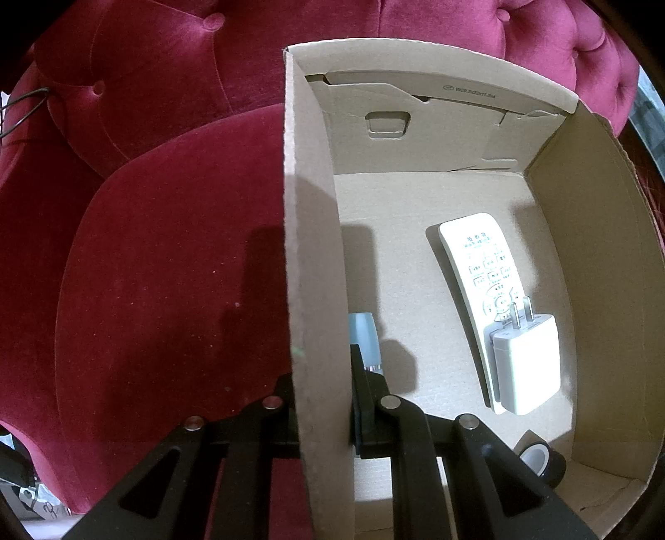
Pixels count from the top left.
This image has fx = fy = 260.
(1) Find a white remote and give the pixel. Don't guess: give "null" if it isn't shown.
Solution: [478, 270]
(2) which is nearer, the white charger or the spot at [273, 234]
Don't guess: give "null" if it isn't shown.
Solution: the white charger
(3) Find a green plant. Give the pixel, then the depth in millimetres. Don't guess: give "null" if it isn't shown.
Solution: null
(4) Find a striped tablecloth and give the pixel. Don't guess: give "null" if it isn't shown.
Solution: null
(5) Give me the depth of the spot at [433, 286]. I need it in millimetres.
Solution: 164 millimetres
